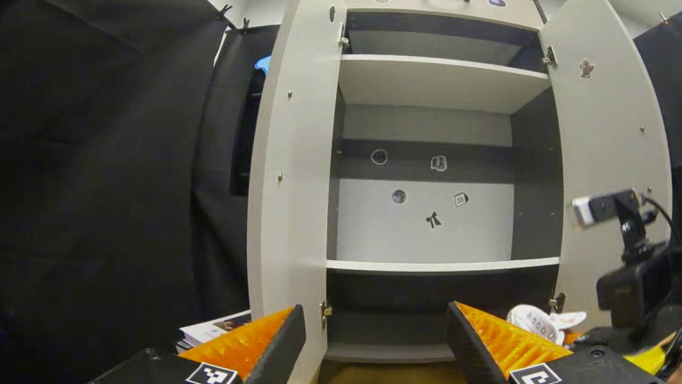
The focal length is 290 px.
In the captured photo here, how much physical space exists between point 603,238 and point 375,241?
0.56 m

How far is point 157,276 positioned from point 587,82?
1251mm

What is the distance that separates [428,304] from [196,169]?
0.92 m

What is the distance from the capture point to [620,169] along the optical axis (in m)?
0.26

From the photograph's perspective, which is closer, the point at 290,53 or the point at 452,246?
the point at 290,53

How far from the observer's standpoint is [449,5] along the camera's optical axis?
50.1 centimetres

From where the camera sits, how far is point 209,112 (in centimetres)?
98.9

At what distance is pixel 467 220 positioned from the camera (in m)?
0.71

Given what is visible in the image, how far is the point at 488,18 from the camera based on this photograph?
19.09 inches

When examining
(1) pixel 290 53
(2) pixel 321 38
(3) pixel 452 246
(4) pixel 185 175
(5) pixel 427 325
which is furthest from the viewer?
(4) pixel 185 175

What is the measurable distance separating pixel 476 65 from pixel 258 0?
1792 mm

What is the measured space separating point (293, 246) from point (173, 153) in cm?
78.3

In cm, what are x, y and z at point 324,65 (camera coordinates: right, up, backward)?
(-3.2, 22.9, -41.6)

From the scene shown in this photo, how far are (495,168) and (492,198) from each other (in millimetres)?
95

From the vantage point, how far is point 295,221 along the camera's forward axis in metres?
0.33

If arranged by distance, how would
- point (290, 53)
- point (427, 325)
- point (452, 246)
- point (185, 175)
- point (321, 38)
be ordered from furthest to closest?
point (185, 175) > point (452, 246) > point (427, 325) > point (321, 38) > point (290, 53)

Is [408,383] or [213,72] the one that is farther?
[213,72]

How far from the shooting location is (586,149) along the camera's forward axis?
35.2 cm

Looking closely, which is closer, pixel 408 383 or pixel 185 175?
pixel 408 383

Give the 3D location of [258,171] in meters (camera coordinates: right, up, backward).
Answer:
(-0.072, 0.020, -0.241)

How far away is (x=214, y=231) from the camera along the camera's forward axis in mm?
960

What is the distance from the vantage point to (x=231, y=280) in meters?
0.96

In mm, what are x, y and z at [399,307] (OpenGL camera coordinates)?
(146, -352, -688)
